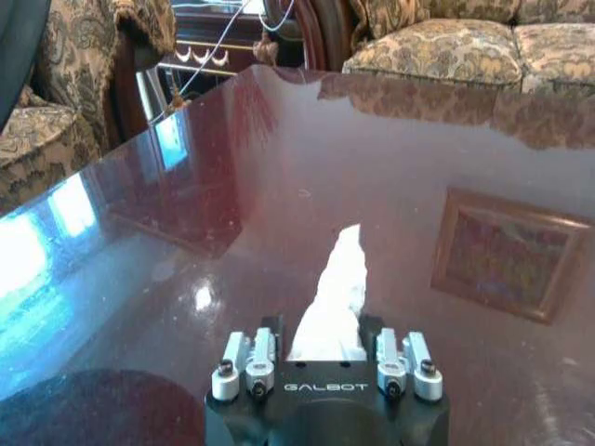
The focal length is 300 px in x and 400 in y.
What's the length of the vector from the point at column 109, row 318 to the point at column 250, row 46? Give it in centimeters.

117

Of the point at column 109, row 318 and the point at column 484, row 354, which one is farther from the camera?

point at column 109, row 318

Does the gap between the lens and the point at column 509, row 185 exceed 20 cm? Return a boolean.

True

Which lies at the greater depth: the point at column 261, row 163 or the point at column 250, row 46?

point at column 250, row 46

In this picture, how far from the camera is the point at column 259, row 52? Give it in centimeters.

115

